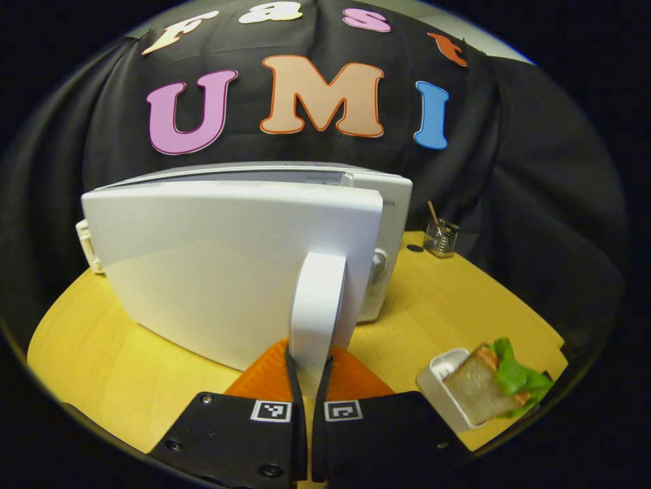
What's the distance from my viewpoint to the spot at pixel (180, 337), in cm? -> 18.7 cm
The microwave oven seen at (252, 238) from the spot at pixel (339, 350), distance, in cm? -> 9.1 cm
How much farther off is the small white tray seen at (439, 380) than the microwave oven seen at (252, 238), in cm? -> 5.7 cm
